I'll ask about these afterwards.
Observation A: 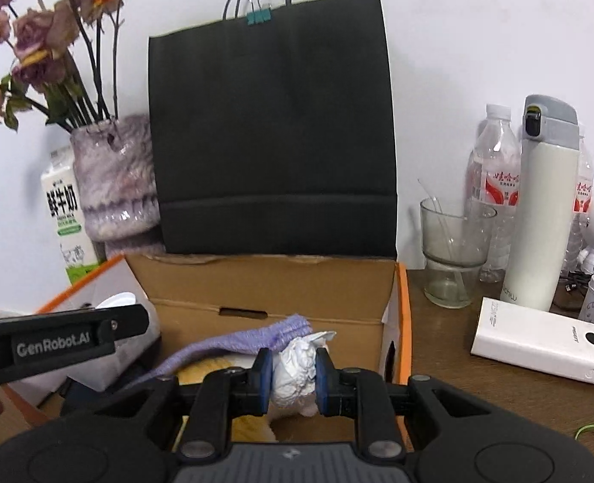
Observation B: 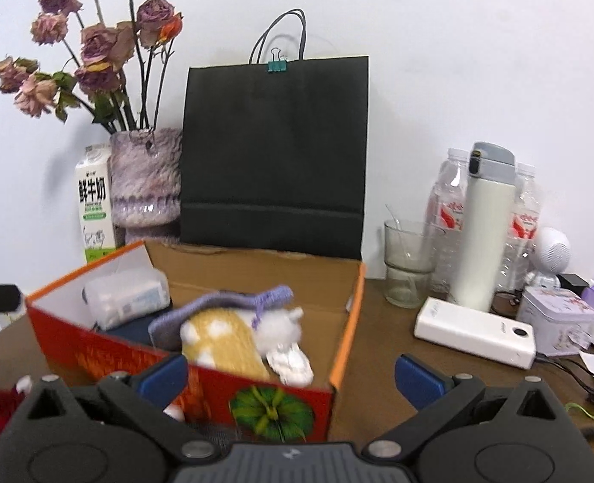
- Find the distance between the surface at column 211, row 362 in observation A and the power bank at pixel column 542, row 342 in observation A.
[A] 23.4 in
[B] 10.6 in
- [B]
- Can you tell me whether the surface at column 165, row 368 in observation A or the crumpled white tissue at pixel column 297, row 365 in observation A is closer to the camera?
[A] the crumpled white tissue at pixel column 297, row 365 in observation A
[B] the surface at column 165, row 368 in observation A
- [A]
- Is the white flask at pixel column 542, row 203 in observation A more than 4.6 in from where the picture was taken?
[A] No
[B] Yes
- [B]
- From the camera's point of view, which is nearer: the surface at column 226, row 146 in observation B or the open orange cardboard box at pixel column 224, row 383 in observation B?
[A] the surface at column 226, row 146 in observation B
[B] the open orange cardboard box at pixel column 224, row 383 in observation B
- [B]
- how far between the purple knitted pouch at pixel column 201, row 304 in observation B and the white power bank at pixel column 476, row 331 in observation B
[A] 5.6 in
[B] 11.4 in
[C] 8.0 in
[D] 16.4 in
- [B]
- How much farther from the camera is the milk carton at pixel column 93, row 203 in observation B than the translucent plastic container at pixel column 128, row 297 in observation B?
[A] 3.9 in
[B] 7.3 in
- [B]
